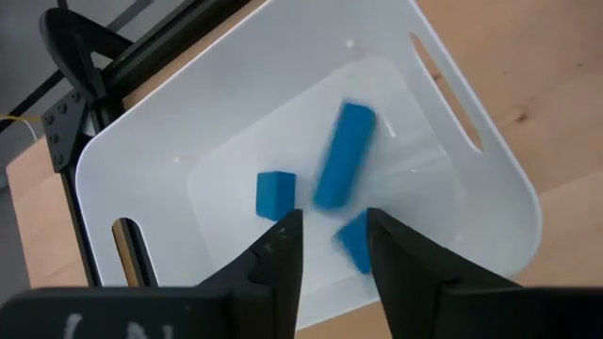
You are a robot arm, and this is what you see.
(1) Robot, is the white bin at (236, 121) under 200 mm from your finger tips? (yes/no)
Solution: Yes
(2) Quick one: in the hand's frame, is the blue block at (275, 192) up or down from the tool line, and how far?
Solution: 25 mm down
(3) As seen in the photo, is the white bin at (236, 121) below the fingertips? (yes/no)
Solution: No
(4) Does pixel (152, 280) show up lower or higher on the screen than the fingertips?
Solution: Lower
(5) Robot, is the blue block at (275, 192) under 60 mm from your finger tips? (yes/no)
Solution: No
